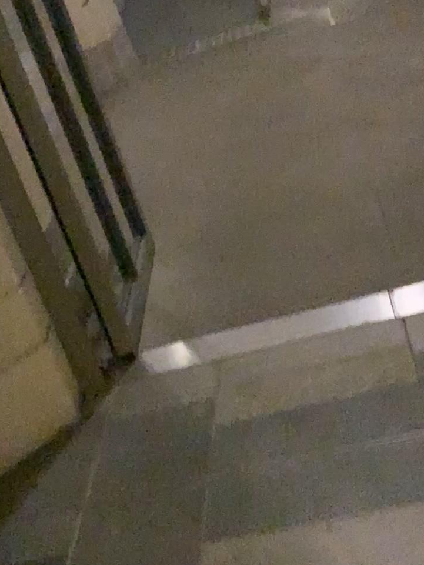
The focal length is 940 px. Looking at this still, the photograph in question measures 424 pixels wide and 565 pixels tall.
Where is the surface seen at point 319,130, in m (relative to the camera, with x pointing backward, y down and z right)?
(-4.10, -0.66, 0.47)

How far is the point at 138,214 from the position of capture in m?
3.64

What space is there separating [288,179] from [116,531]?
6.42ft

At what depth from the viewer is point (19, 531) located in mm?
2136

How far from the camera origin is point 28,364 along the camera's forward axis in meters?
2.43

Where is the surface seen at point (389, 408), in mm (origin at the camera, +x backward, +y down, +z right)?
(-2150, 286, 404)

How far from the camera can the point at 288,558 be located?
1.82m

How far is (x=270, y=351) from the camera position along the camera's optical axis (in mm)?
2547

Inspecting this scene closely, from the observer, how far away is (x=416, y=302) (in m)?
2.53

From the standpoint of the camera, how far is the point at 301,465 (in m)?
2.06

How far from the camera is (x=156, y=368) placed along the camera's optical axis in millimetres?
2642

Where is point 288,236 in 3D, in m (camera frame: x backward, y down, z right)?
(-3.18, -0.16, 0.26)

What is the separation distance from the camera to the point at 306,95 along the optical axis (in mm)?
4669
